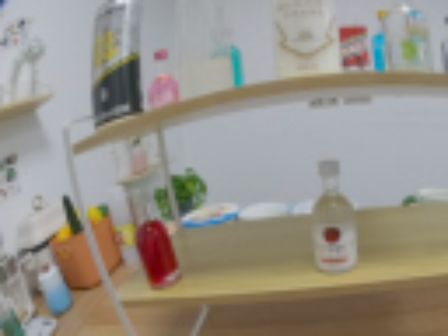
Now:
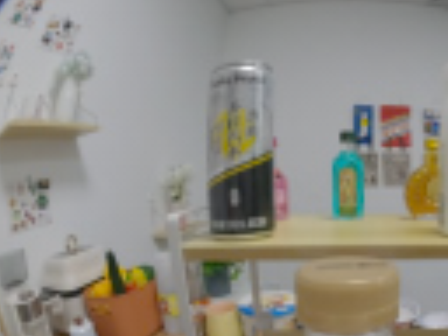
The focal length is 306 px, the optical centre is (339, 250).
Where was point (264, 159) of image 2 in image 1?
[128, 60]
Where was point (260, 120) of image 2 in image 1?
[124, 34]
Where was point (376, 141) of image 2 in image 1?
hidden
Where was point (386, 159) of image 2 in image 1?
hidden
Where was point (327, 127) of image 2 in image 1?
hidden
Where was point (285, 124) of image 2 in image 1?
hidden
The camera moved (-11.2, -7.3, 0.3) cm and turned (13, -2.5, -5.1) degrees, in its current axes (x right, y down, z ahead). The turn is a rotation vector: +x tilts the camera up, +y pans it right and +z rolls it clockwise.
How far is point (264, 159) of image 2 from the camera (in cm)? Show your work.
Match in image 1: (128, 60)
Lens distortion: too large to triangulate
Estimated depth ~ 22.1 cm
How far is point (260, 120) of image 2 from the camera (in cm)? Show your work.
Match in image 1: (124, 34)
Lens distortion: too large to triangulate
Estimated depth ~ 21.2 cm
